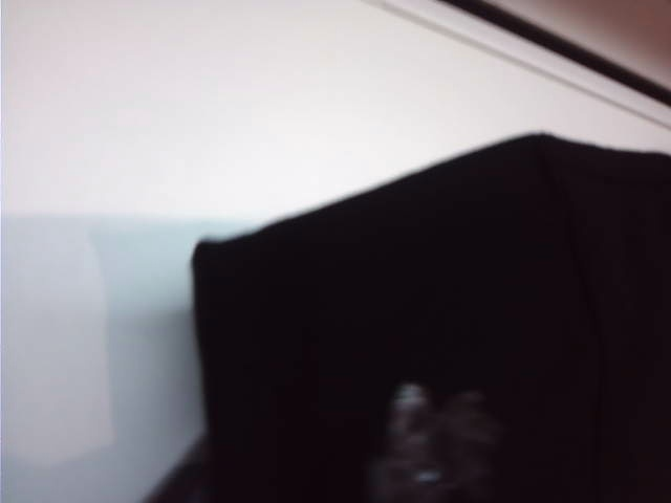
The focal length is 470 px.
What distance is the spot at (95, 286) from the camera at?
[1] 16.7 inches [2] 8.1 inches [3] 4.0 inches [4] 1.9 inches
3
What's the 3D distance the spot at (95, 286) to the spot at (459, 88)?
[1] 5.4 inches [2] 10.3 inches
1
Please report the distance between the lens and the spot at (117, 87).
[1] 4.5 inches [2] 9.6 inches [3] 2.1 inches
1
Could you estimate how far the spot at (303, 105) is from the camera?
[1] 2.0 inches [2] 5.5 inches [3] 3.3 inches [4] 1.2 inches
2
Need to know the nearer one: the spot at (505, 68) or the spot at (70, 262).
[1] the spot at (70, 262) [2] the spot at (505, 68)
1
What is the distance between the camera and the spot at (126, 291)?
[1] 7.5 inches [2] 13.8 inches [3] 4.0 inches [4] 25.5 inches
3
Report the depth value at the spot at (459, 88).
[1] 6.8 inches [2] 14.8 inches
1
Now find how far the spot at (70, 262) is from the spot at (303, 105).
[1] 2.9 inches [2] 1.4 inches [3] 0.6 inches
1
